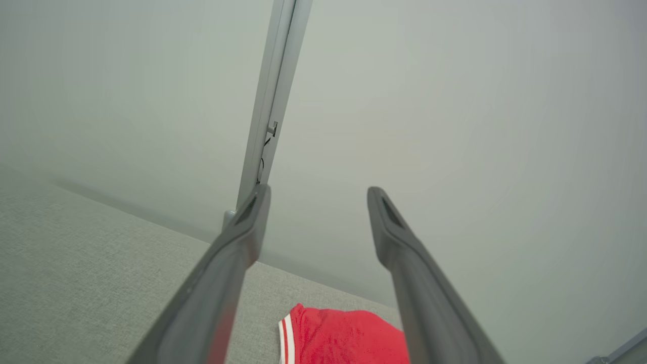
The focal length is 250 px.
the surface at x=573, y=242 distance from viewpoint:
546 mm
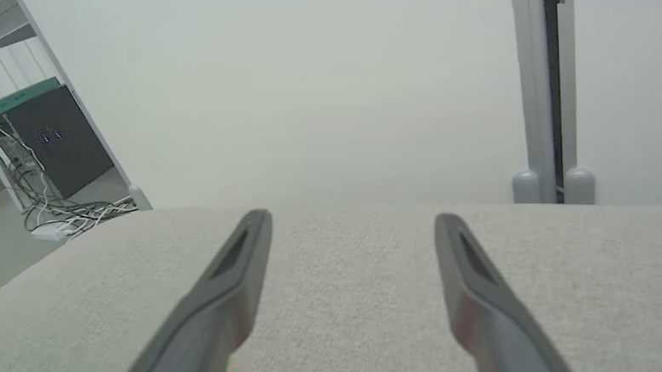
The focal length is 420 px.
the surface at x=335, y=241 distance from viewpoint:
382 mm
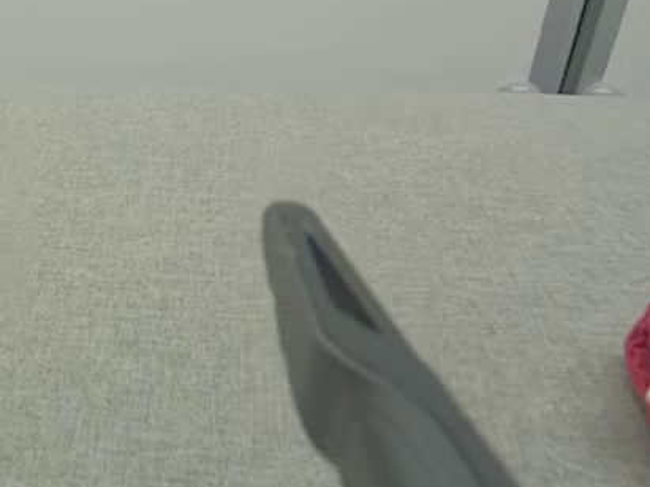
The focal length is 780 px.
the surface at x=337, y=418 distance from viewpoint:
82 mm
